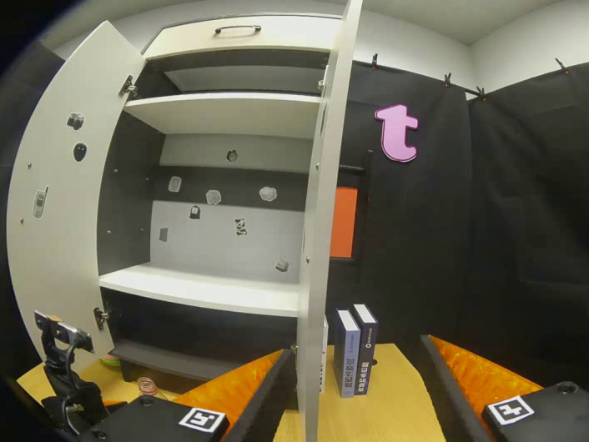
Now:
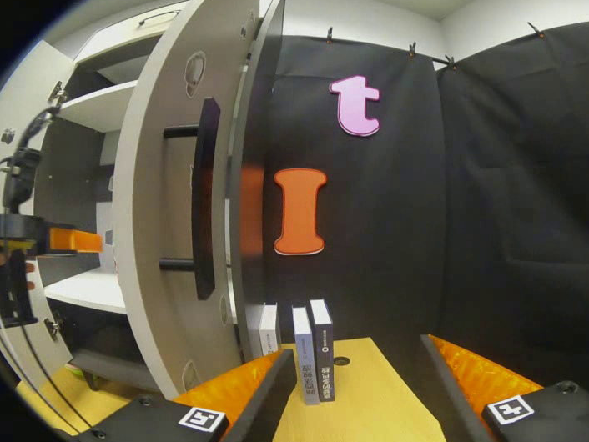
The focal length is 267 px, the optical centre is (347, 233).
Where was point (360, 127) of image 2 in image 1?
[400, 153]
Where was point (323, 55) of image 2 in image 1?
[369, 81]
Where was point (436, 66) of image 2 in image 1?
[468, 96]
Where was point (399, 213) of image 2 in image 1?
[429, 233]
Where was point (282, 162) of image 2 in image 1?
hidden
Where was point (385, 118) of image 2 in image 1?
[421, 145]
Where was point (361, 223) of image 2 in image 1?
[396, 239]
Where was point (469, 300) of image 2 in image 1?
[484, 314]
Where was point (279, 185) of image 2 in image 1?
hidden
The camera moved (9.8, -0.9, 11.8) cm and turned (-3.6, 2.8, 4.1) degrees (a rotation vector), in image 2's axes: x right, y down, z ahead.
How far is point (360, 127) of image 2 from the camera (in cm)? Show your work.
Match in image 1: (400, 153)
Lens distortion: too large to triangulate
Depth by eye ≈ 97.0 cm
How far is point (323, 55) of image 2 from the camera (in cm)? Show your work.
Match in image 1: (369, 81)
Lens distortion: too large to triangulate
Depth by eye ≈ 93.6 cm
